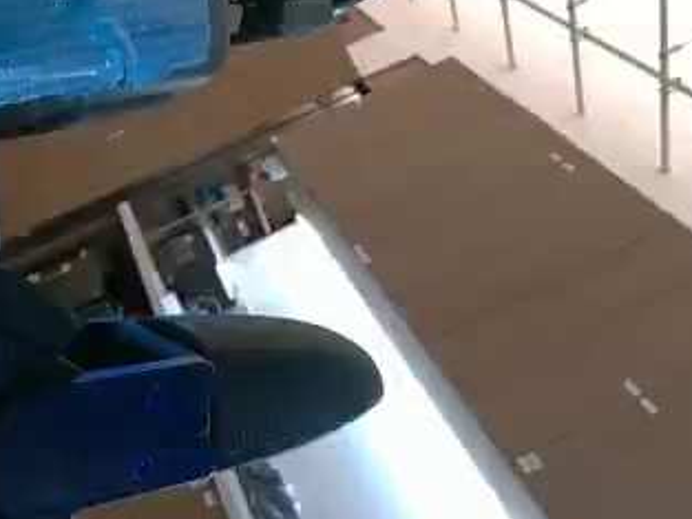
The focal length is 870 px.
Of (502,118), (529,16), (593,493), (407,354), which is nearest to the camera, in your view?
(593,493)

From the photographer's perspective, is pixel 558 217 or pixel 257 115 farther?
pixel 257 115

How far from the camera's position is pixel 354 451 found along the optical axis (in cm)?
265.6

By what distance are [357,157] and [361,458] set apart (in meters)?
1.138

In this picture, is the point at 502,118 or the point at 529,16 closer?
the point at 502,118

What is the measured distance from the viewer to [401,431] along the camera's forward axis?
105.58 inches

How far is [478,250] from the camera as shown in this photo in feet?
9.015

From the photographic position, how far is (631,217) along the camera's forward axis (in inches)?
106.63

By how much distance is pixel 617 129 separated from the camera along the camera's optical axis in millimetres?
3616

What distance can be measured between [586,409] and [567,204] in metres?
0.783

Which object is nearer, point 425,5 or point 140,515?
point 140,515

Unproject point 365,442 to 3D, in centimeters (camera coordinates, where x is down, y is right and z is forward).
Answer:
(55.7, 5.4, 268.0)

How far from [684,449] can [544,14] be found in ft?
7.332

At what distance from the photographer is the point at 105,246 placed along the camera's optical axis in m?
3.163

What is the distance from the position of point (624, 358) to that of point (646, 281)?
0.286 metres

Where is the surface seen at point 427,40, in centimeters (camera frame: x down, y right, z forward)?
(-108.5, 39.5, 436.7)

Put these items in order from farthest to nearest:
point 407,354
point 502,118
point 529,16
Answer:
point 529,16 → point 502,118 → point 407,354

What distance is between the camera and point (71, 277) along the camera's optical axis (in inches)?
123.00

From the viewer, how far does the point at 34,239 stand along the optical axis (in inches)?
125.64

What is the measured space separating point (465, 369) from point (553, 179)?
0.816m

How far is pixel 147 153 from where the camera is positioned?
3.568 m

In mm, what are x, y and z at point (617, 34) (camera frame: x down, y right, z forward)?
(-883, 1050, 3532)

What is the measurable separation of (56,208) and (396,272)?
4.849ft
